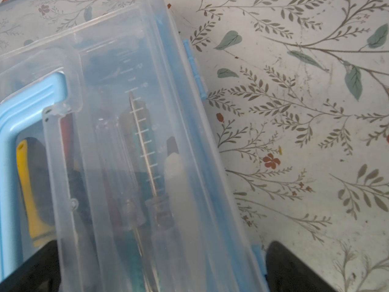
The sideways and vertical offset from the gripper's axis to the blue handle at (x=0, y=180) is 8.5cm left and 2.0cm up.
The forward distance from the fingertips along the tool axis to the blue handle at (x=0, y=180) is 2.6cm.
